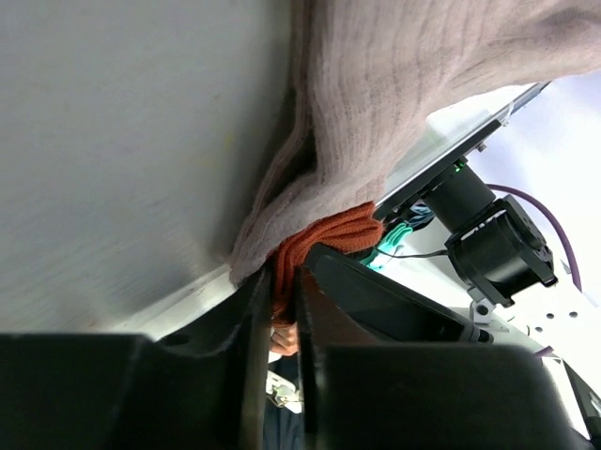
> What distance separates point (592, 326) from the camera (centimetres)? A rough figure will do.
Around 35 cm.
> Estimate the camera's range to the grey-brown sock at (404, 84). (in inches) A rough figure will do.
Around 3 in.
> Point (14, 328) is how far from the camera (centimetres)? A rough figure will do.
Around 7 cm.
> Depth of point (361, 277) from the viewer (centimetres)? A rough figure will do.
Around 16 cm.
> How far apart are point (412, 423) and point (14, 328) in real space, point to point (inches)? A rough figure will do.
Around 3 in.
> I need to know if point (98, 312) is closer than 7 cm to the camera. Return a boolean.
False
